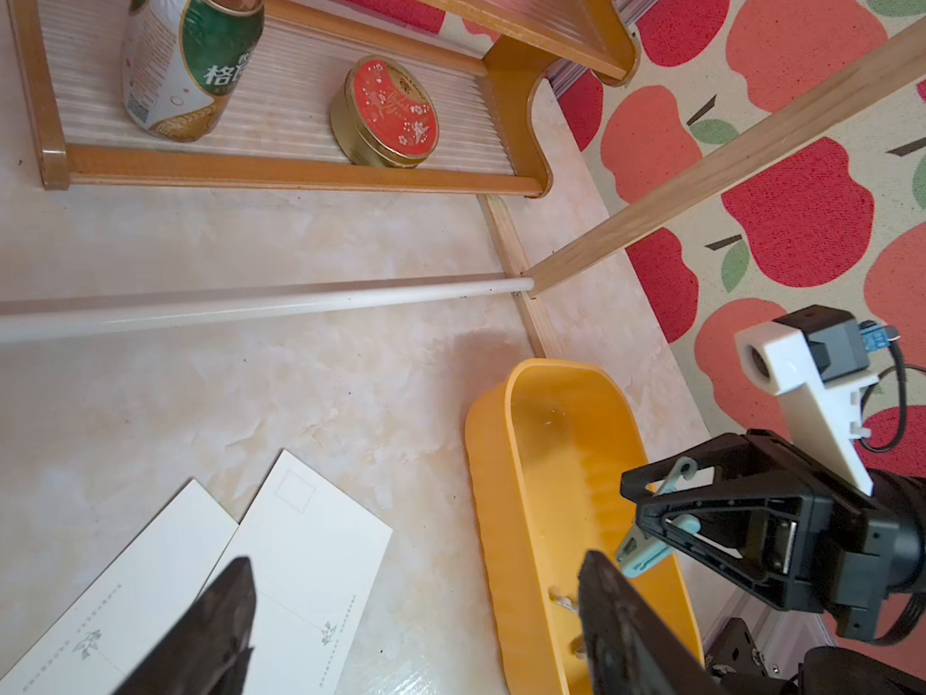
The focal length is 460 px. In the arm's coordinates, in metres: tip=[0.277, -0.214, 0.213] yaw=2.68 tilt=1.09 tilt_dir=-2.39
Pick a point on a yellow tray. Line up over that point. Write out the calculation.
Yellow tray: at (553, 441)
Spot straight below the gripper: (200, 583)
Gap right in the picture ≈ 0.292 m
Gap up in the picture ≈ 0.111 m
Picture right, in the arm's axes = (cos(yaw), sin(yaw)) = (cos(2.68), sin(2.68)) = (-0.895, 0.445)
Picture up, in the arm's axes = (-sin(yaw), cos(yaw)) = (-0.445, -0.895)
Move = gap right × picture right + gap up × picture up = 0.292 × (-0.895, 0.445) + 0.111 × (-0.445, -0.895) = (-0.311, 0.031) m
New position = tip + move = (0.277, -0.214) + (-0.311, 0.031) = (-0.034, -0.183) m
Length of the move = √((-0.311)² + 0.031²) = 0.313 m
Lined up before moving (within 0.02 m)? 0.313 ≥ 0.02, so no
